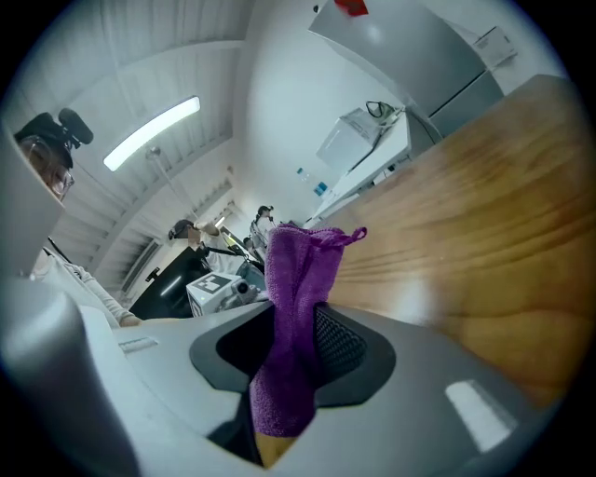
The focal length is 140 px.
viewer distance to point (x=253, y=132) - 2066 millimetres
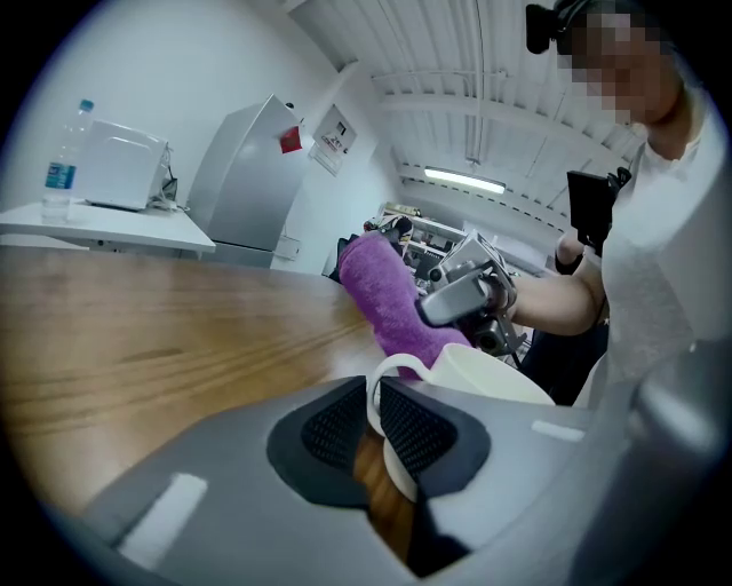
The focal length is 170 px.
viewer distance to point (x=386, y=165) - 2601 millimetres
